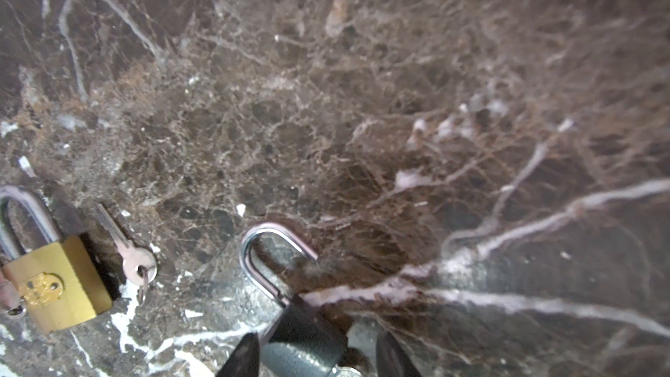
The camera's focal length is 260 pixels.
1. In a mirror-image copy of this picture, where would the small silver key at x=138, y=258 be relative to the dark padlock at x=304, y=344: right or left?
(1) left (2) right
(2)
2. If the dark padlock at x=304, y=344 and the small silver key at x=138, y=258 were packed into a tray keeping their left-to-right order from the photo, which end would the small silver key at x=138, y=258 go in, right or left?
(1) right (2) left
(2)
